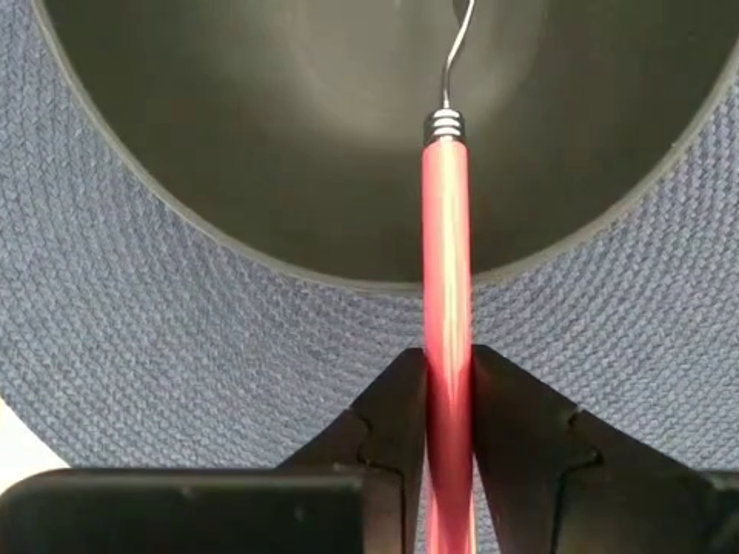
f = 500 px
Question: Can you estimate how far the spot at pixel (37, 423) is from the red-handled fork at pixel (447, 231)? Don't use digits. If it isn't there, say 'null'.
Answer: Nineteen centimetres.

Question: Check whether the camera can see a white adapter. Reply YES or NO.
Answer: NO.

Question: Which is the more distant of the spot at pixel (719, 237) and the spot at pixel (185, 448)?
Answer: The spot at pixel (185, 448).

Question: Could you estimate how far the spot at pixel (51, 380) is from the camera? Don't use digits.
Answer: Twenty centimetres.

